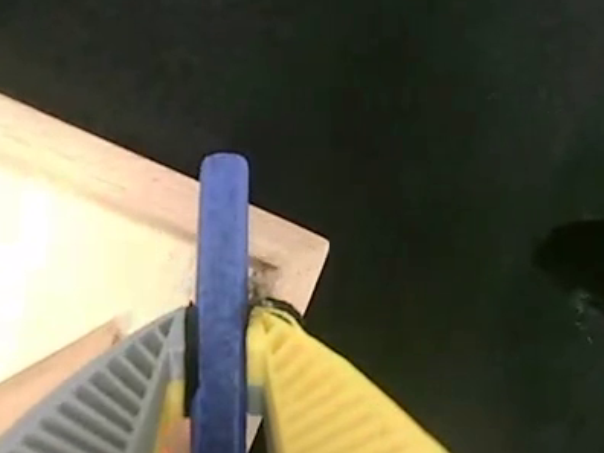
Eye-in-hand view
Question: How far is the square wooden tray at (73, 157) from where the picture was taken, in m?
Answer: 0.128 meters, roughly.

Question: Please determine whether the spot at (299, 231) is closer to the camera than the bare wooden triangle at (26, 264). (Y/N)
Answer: N

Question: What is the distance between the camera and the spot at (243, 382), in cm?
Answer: It's 12.2 centimeters away.

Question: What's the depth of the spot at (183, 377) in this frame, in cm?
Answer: 11.2 centimeters.

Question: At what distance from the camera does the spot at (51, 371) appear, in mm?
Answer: It's 132 millimeters away.

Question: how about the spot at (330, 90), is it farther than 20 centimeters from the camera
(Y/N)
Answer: N

